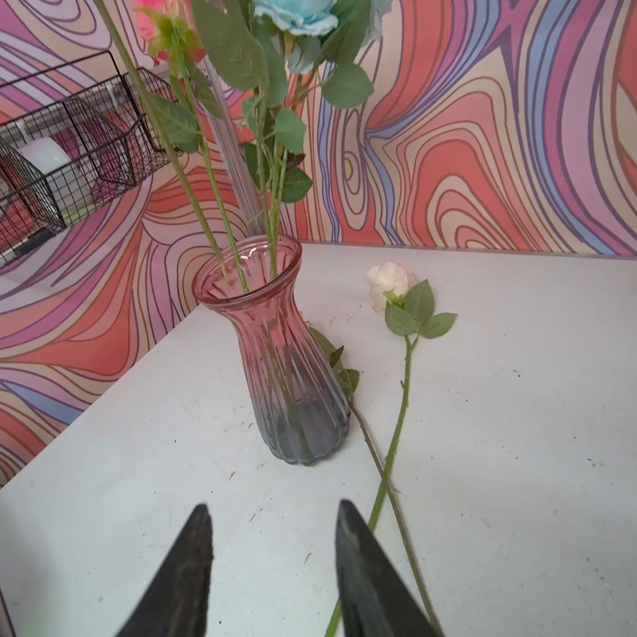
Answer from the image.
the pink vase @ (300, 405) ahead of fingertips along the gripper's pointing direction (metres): 0.20
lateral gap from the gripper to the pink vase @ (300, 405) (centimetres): 3 right
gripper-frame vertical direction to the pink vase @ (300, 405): down
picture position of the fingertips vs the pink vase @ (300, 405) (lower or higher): lower
